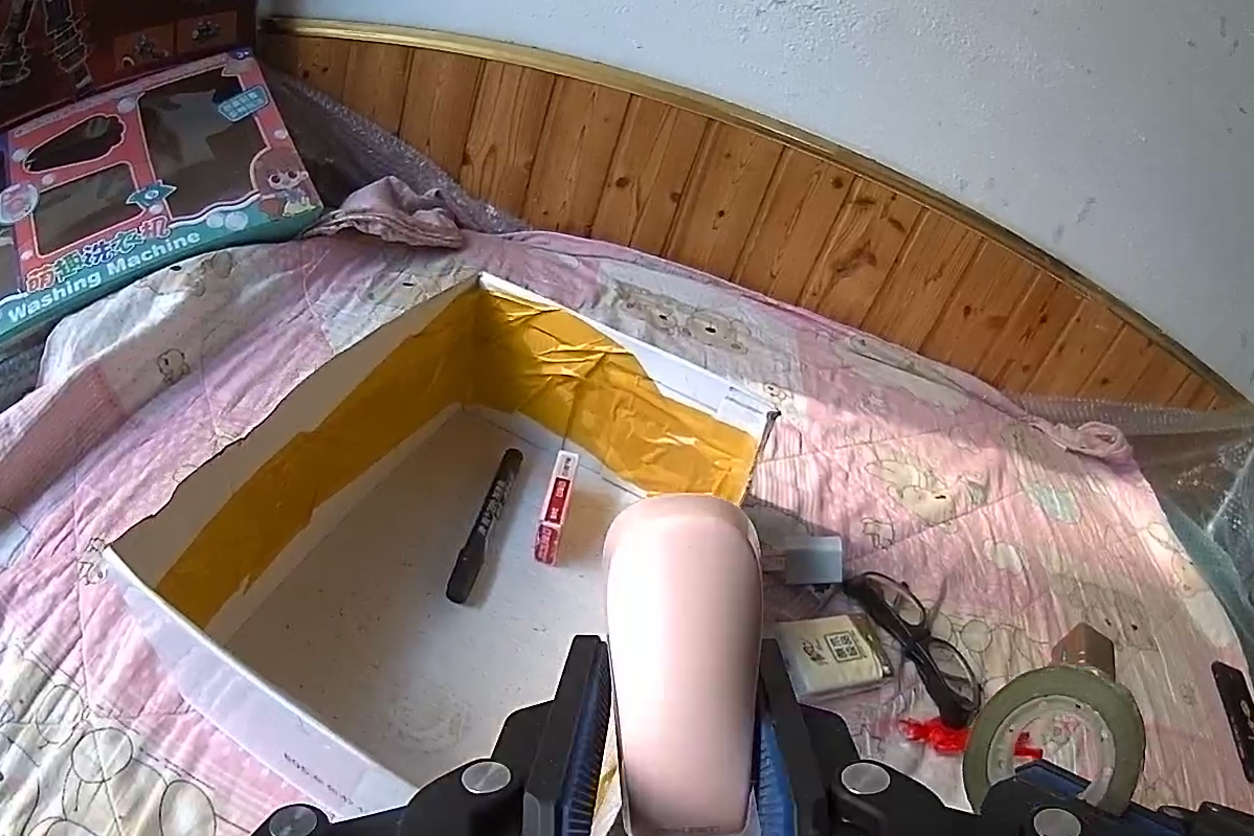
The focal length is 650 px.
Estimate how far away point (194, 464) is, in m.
0.362
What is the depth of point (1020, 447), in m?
0.783
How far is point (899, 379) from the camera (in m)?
0.790
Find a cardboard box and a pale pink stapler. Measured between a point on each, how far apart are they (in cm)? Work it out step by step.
Cardboard box: pixel (287, 580), depth ≈ 33.1 cm
Pale pink stapler: pixel (683, 561), depth ≈ 9.3 cm
Difference in the image plane ≈ 23.6 cm
Depth difference = 33.1 − 9.3 = 23.8 cm
Straight-line distance = √(difference in the image plane² + depth difference²) = √(23.6² + 23.8²) = 33.5 cm
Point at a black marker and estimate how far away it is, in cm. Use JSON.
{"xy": [467, 565], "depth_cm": 37.5}
